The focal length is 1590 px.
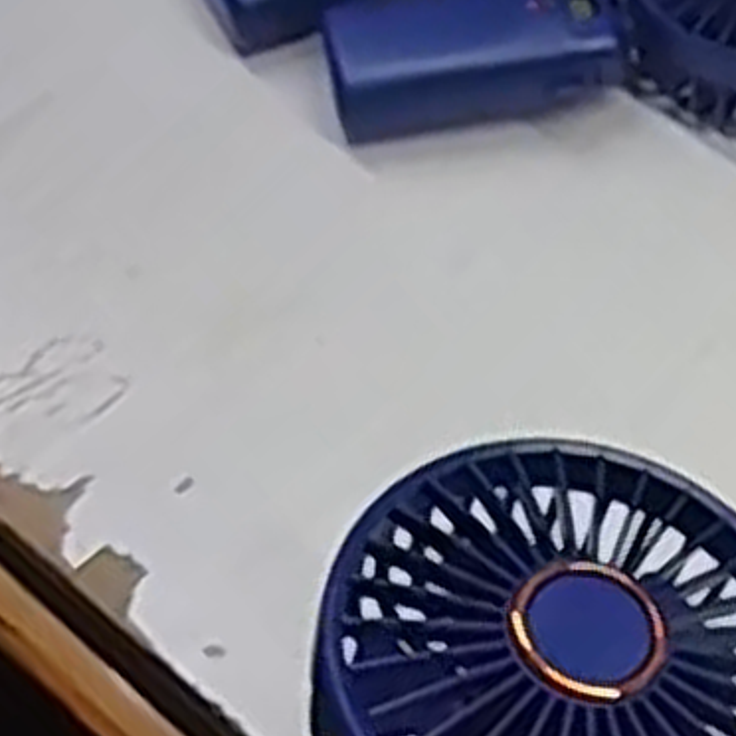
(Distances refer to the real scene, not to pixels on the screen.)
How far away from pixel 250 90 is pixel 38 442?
0.471ft

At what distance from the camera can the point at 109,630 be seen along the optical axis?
16.52 inches

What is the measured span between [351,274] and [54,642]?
0.136 metres

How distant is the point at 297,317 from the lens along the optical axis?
0.474 meters

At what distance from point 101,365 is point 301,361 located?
56mm

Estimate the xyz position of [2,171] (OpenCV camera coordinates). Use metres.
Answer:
(-0.112, -0.060, 0.512)

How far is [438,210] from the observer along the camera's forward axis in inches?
19.45

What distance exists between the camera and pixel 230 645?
412 mm

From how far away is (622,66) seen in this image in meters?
0.507

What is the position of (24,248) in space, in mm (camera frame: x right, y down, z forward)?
(-101, -35, 492)

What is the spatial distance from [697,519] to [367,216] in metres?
0.234

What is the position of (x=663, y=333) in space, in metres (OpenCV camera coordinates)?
(0.086, -0.010, 0.461)

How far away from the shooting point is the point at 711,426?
0.444 metres

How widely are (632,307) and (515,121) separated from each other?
0.078 metres

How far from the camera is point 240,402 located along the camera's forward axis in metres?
0.454

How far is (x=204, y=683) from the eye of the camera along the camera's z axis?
40.7 cm

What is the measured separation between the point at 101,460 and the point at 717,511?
0.213 m

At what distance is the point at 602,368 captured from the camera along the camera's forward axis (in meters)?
0.452
